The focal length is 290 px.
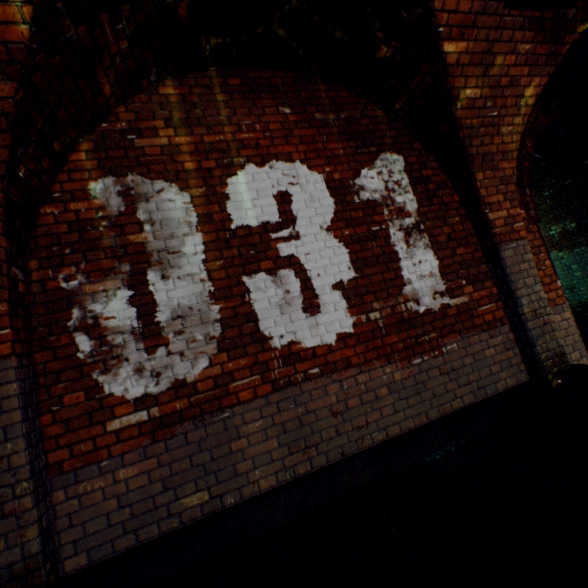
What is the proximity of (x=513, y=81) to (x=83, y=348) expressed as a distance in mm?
4956

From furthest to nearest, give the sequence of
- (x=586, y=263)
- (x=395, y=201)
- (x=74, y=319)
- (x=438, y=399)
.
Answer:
(x=586, y=263) > (x=395, y=201) > (x=438, y=399) > (x=74, y=319)

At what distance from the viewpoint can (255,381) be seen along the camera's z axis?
8.53ft

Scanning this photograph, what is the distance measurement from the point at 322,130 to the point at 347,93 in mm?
667

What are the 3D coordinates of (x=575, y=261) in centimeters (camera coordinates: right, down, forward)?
(655, -76, 684)

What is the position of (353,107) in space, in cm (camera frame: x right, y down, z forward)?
(70, -219, 345)

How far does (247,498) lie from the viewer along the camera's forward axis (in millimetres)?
2412

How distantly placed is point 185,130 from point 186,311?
5.85 ft

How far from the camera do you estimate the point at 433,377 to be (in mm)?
3045

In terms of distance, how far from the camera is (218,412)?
2.48m

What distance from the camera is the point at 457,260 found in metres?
3.41

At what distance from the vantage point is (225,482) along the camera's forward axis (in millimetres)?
2393

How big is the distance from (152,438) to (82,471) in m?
0.50

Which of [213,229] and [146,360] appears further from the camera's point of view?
[213,229]

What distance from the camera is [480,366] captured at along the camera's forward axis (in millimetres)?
3215

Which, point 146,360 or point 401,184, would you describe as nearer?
point 146,360

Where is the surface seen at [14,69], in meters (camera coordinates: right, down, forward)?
(-1.78, -1.43, 1.87)

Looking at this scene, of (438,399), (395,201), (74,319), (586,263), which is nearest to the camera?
(74,319)

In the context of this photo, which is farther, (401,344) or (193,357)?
(401,344)

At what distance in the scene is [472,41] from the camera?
282 cm

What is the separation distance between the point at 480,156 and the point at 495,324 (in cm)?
192

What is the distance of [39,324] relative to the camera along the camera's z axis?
2277 millimetres

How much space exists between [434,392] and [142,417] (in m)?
2.72
